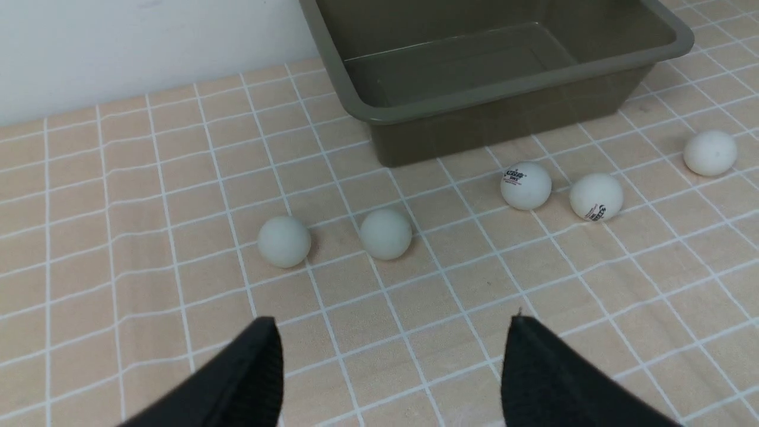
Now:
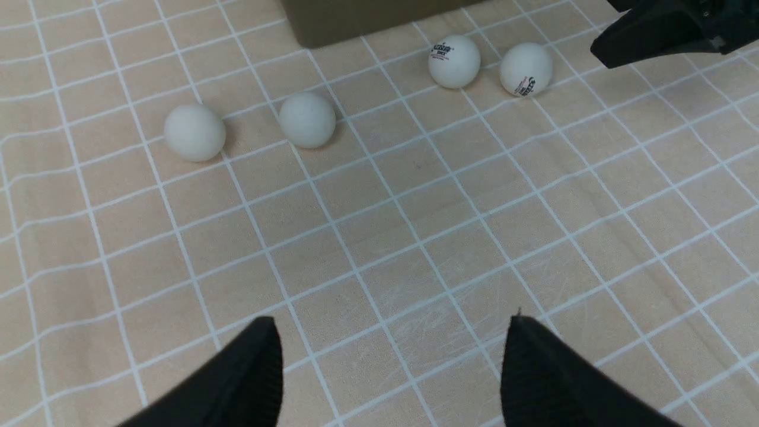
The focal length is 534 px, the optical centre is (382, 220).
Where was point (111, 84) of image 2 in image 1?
[212, 193]
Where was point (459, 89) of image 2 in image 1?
[530, 211]
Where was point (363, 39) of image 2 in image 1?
[439, 160]
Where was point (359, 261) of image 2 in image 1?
[429, 375]
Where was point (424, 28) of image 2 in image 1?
[496, 152]
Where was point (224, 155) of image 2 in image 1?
[307, 262]
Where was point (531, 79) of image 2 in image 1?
[602, 207]
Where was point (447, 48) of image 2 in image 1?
[520, 175]
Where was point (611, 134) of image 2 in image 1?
[683, 262]
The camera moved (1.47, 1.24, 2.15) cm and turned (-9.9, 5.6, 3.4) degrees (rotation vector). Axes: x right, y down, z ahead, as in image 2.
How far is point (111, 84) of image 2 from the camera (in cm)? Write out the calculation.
In image 1: (212, 193)
Lens distortion: small
With the camera's turn undone = (212, 193) rotated by (9.9, -5.6, -3.4) degrees = (143, 108)
Disparity in x = 143 - 111 = 32 px
Pixels from centre = 143 - 382 = -239 px
Depth = (focal length * move right - pixels from centre * move ahead) / disparity = (534 * 1.47 - (-239) * 2.15) / 32 = (784.98 - (-513.85)) / 32 = 1298.83 / 32 = 40.6 cm
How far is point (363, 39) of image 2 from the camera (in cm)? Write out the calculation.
In image 1: (439, 160)
Lens distortion: small
With the camera's turn undone = (439, 160) rotated by (9.9, -5.6, -3.4) degrees = (381, 62)
Disparity in y = 62 - 39 = 23 px
Pixels from centre = 62 - 220 = -158 px
Depth = (focal length * move down - pixels from centre * move ahead) / disparity = (534 * 1.24 - (-158) * 2.15) / 23 = (662.16 - (-339.7)) / 23 = 1001.86 / 23 = 43.6 cm
